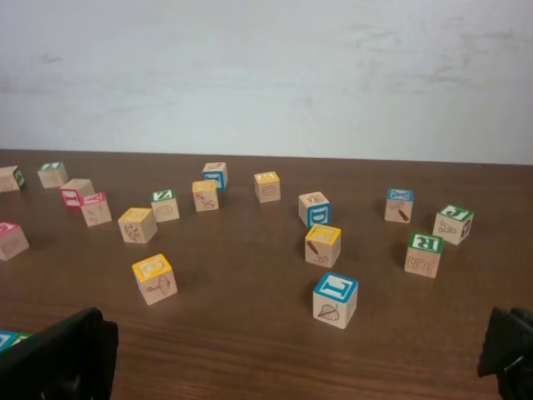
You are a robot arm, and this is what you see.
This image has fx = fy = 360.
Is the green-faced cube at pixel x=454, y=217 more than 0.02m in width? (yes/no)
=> Yes.
